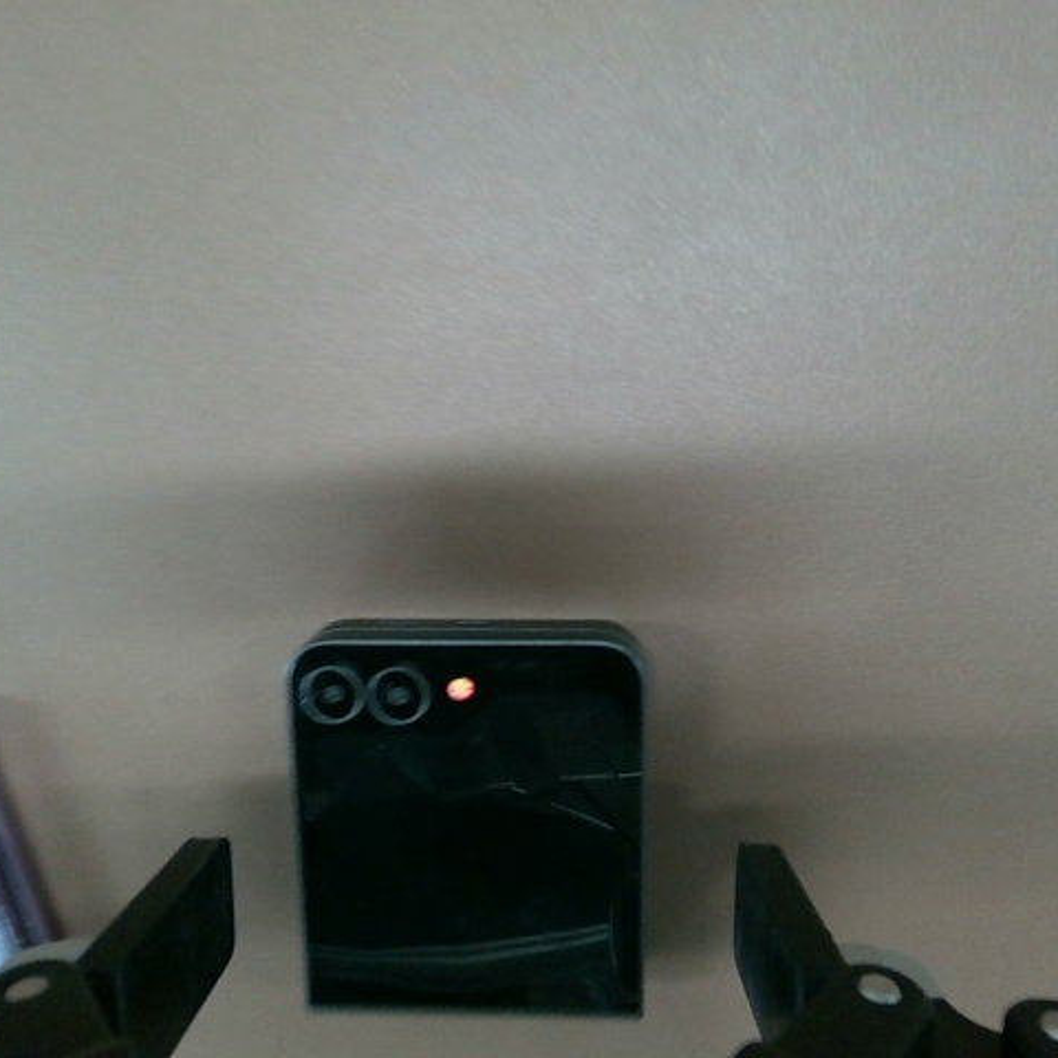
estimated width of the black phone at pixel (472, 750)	7.0 centimetres.
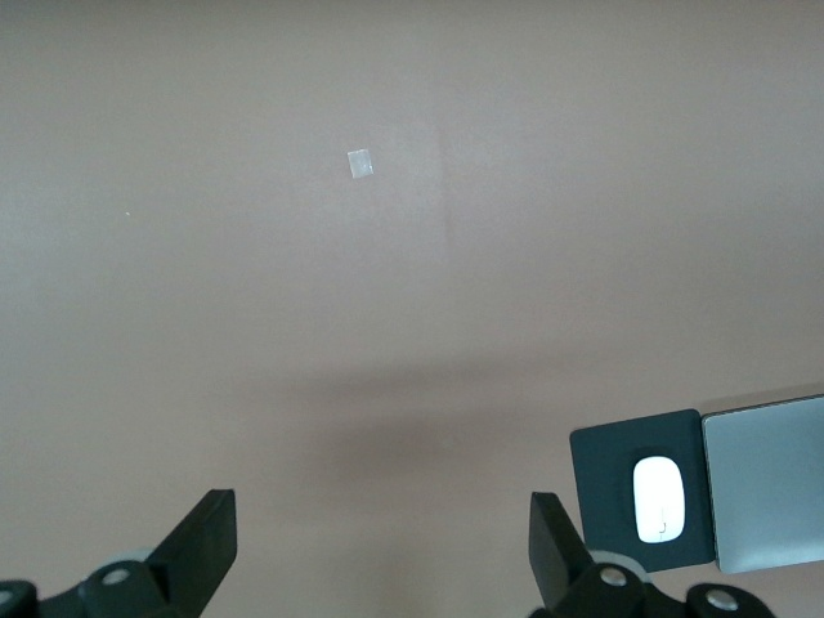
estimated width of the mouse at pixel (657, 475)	6.0 centimetres.
